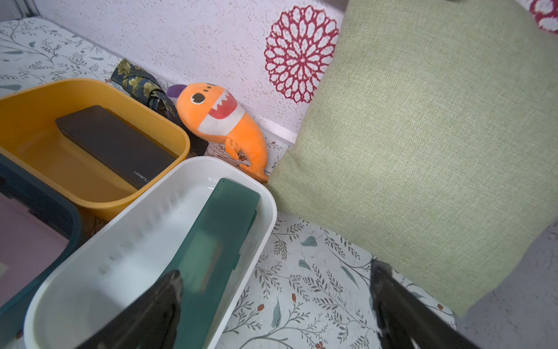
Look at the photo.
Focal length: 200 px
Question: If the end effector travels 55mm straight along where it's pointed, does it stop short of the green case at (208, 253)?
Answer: yes

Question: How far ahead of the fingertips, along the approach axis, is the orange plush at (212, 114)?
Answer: 29.9cm

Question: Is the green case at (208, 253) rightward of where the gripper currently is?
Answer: no

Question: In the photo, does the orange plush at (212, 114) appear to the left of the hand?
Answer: yes

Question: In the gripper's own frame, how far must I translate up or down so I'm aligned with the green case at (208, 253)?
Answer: down by 10.9cm

